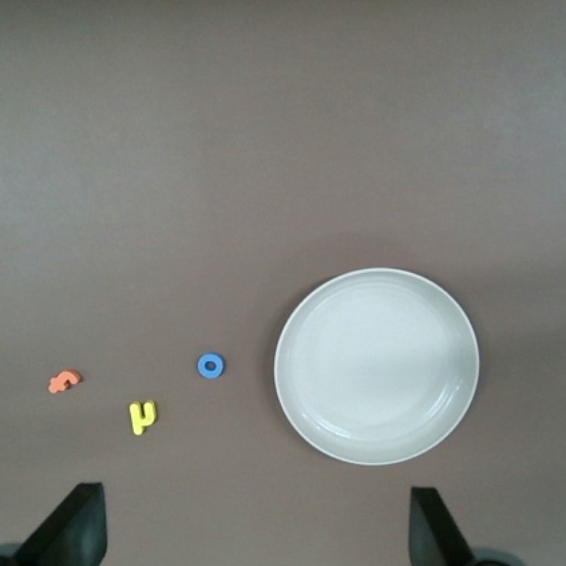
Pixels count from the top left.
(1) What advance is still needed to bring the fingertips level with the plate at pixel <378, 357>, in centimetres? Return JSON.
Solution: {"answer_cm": 35}
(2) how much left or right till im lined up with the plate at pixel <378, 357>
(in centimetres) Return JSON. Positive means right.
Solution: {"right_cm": 10}
